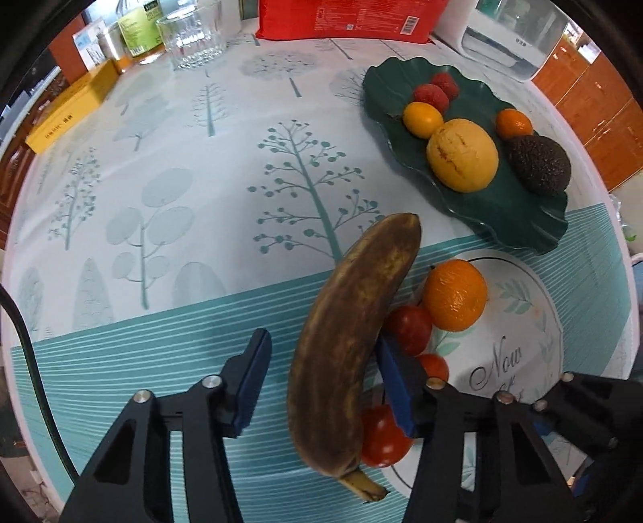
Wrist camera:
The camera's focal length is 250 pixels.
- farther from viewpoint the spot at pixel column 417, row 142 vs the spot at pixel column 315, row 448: spot at pixel column 417, row 142
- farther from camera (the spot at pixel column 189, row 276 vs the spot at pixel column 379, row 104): spot at pixel column 379, row 104
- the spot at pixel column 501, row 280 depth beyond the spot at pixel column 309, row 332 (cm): 4.3
